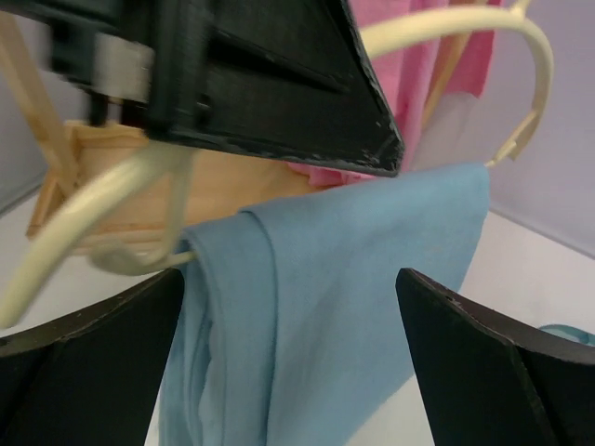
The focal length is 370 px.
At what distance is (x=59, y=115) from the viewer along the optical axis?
0.618 metres

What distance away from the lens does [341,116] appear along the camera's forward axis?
0.109 metres

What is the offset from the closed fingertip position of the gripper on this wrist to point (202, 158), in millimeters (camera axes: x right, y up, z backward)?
(-167, 142, -505)

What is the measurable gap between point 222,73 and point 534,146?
0.674m

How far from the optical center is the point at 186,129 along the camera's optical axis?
79 mm

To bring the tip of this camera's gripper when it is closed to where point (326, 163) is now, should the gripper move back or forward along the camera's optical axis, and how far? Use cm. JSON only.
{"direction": "back", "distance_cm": 3.8}

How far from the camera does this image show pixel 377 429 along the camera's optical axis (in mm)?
424

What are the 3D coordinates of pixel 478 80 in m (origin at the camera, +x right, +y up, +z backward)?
(0.281, 0.226, -0.560)

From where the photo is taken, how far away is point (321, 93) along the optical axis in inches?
4.09

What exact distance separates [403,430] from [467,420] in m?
0.398

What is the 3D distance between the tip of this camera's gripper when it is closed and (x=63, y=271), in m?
0.462

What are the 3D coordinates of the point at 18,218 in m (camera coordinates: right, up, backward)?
(-0.409, 0.011, -0.527)

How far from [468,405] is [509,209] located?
0.716m

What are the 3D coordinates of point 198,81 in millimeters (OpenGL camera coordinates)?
(-22, 32, -79)

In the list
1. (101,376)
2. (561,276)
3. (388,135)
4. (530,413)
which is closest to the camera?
(530,413)

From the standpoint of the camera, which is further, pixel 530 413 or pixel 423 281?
pixel 423 281

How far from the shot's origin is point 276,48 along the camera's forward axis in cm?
9.0

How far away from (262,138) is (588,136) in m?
0.667

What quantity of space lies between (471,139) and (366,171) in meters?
0.620

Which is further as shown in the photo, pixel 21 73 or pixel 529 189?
pixel 529 189

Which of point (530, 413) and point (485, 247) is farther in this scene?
point (485, 247)

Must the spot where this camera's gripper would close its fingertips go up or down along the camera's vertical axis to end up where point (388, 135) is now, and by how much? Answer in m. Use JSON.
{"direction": "up", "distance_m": 0.050}

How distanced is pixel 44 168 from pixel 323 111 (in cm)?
68.7

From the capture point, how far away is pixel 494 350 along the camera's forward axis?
78 mm

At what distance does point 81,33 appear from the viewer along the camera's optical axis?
65 mm

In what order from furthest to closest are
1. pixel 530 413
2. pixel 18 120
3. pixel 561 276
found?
pixel 561 276 → pixel 18 120 → pixel 530 413

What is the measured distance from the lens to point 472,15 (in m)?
0.138
